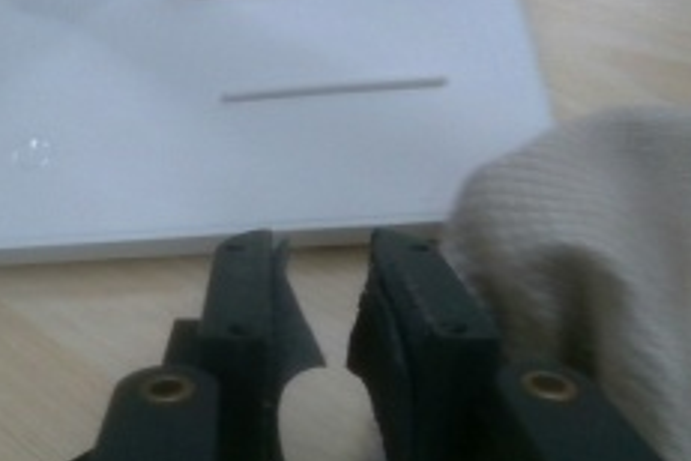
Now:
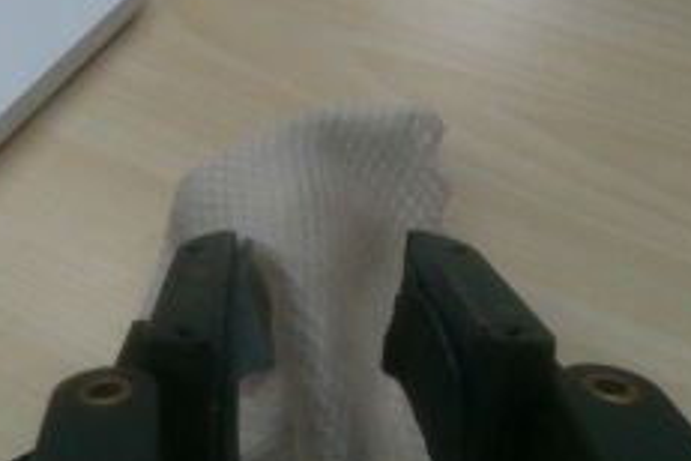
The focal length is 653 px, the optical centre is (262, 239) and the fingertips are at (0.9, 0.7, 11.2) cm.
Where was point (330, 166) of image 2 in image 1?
[633, 170]
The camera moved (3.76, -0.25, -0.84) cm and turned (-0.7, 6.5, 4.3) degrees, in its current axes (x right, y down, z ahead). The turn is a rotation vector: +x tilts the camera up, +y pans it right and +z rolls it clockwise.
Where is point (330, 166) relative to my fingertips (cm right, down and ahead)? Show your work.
In image 1: (633, 170)
Lens distortion: small
Corrected for the turn = (633, 170) rotated by (0.7, -6.5, -4.3) degrees = (535, 142)
Shift in x = 535 - 330 = 205 px
Pixels from centre = 535 - 262 = 273 px
Depth = (focal length · move right - pixels from centre · move ahead) / shift = (653 · 3.76 - 273 · (-0.84)) / 205 = (2455.28 - (-229.32)) / 205 = 2684.6 / 205 = 13.1 cm
Right of the camera = (x - centre x) · depth / focal length = (330 - 262) · 13.1 / 653 = 1.4 cm
Down from the camera = (y - centre y) · depth / focal length = (166 - 239) · 13.1 / 653 = -1.5 cm
From the fingertips = (right, down, depth) - fingertips = (1.4, -1.5, 13.1) - (0.9, 0.7, 11.2) = (0.5, -2.2, 1.9) cm
Would the fingertips close on that exact spot? no
